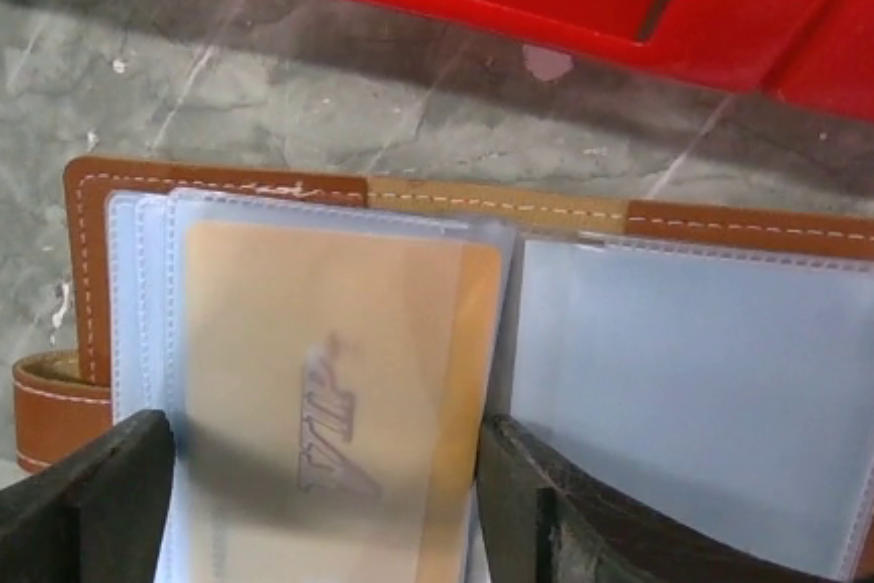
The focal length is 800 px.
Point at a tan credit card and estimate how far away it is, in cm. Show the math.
Pixel: (336, 345)
Edge pixels: (188, 422), (476, 448)
Apparent size = √((476 - 188)² + (448 - 422)²) = 289 px
True size ≈ 5.4 cm
Distance from the camera = focal length × true size / apparent size = 800 × 5.4 / 289 = 14.9 cm
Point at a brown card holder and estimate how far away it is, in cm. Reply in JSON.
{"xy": [63, 386], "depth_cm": 15.6}
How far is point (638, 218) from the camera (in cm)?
13.0
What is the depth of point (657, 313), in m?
0.132
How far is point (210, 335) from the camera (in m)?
0.143
